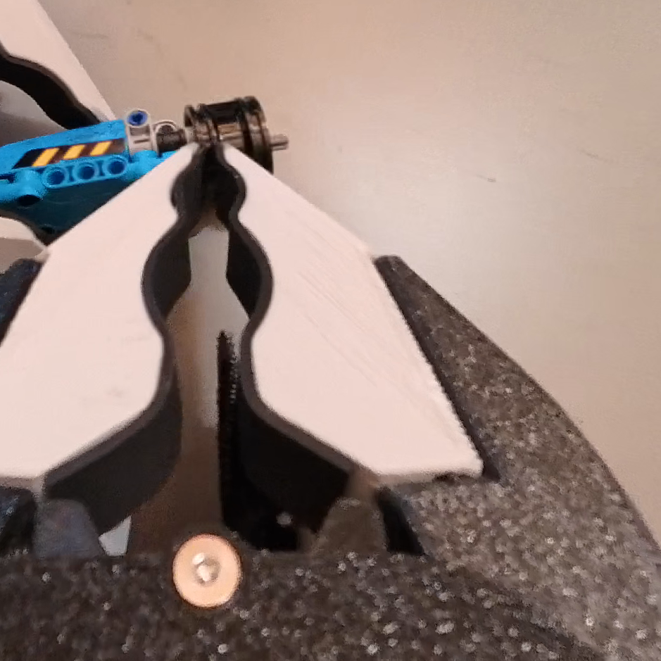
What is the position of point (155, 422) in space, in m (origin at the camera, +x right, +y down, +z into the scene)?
(-0.022, 0.011, 0.071)

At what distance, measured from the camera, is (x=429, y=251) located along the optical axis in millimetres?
188

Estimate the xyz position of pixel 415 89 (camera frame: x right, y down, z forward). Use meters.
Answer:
(0.029, -0.086, 0.199)

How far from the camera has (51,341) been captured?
76mm

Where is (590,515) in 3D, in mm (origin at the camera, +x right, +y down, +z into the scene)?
(26, 18, 72)

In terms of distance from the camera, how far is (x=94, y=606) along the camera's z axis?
0.052 meters

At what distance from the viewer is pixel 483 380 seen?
8.3 centimetres

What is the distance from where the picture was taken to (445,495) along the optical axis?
7.1cm

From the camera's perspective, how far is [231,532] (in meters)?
0.159

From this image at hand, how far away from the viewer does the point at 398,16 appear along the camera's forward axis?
0.203 meters

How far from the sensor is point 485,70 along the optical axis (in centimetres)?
20.7

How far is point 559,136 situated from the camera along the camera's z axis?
0.209 meters
